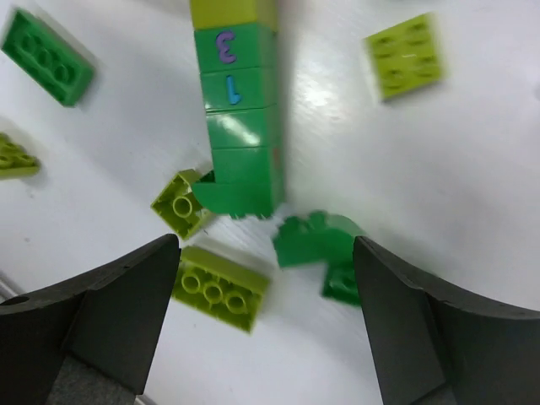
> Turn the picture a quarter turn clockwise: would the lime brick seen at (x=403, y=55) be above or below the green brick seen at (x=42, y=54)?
below
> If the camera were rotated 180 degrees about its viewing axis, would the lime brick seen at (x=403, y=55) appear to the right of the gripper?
no
